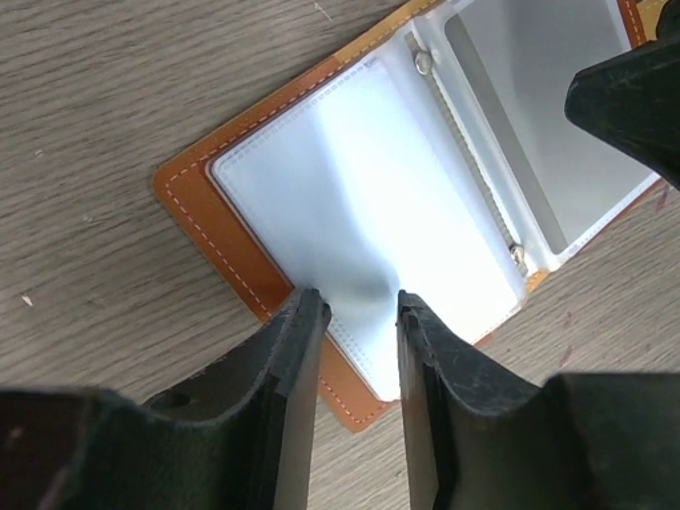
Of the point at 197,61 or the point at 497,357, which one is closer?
the point at 197,61

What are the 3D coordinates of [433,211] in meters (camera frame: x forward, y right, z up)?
(0.155, 0.028, 0.013)

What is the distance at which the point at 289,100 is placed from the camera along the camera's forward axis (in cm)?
13.8

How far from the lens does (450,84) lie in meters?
0.15

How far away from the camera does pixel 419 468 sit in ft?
0.31

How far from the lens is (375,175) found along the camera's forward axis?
0.486ft

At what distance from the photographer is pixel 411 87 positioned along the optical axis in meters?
0.14

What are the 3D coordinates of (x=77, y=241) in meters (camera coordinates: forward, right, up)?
(0.132, -0.065, 0.003)

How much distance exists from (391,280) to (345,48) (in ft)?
0.22

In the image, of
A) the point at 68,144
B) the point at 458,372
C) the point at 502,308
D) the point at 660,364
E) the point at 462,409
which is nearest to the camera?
the point at 462,409

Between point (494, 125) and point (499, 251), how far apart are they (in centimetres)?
4.0

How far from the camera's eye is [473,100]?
5.87 inches

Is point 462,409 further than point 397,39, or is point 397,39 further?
point 397,39

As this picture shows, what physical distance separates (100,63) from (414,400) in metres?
0.10

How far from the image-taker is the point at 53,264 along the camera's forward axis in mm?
132

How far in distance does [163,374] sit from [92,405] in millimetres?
121

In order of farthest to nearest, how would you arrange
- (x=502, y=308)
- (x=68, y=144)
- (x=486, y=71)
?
(x=502, y=308), (x=486, y=71), (x=68, y=144)

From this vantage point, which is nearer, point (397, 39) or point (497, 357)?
point (397, 39)

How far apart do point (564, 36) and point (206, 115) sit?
4.30 inches

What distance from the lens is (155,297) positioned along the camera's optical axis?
142mm

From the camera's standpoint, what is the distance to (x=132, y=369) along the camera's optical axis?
145mm

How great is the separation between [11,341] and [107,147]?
0.05 metres

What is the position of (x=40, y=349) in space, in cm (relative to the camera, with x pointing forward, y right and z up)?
(13.6, -7.6, -2.4)
